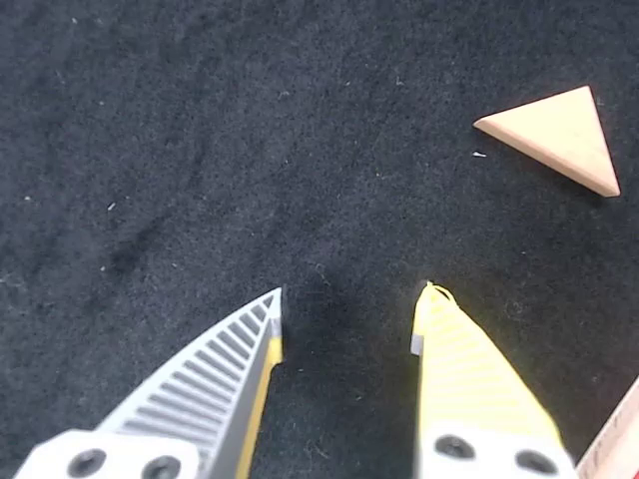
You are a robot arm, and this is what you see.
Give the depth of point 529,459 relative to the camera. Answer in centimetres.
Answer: 7.5 centimetres
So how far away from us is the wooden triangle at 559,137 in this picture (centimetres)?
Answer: 13.6 centimetres
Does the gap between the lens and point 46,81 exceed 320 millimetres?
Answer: Nope
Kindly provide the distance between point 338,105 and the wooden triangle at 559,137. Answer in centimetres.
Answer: 6.7 centimetres
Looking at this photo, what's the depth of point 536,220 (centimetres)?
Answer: 14.3 centimetres
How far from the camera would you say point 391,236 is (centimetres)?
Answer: 14.2 centimetres
